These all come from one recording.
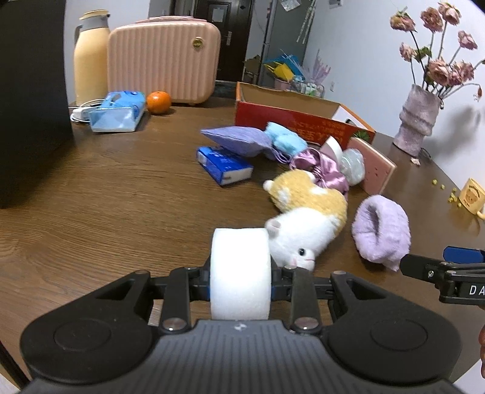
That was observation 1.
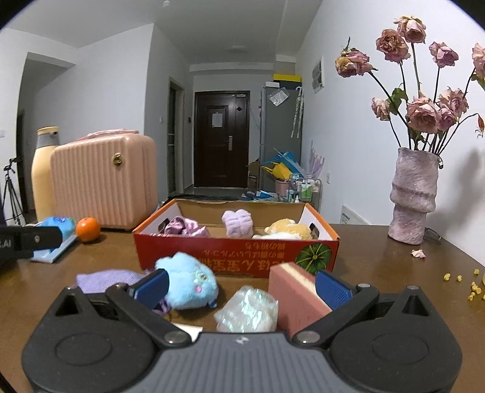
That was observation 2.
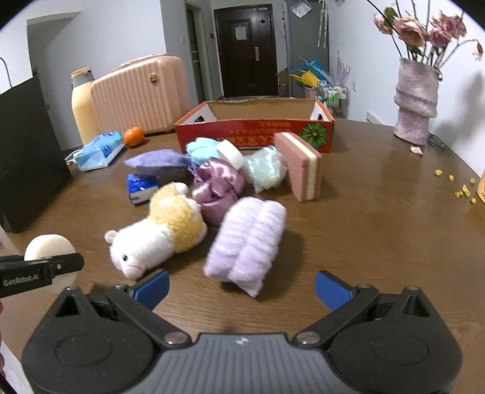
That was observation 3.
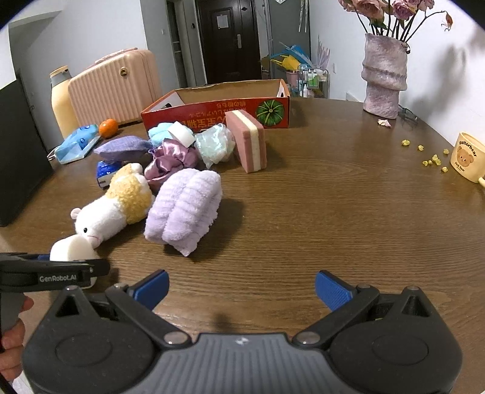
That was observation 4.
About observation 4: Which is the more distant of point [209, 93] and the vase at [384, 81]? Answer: Point [209, 93].
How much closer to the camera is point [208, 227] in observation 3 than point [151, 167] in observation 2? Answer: 25.5cm.
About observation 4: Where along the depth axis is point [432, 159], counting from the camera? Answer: Approx. 32.8cm.
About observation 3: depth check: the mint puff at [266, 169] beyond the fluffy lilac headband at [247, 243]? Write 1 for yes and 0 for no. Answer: 1
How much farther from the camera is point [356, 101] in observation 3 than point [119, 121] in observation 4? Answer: 93.2cm.
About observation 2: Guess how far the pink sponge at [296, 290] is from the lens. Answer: Approx. 21.4cm.
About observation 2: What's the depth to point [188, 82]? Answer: Approx. 394.5cm.
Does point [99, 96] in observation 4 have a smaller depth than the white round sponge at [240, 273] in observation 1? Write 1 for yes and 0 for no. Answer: 0
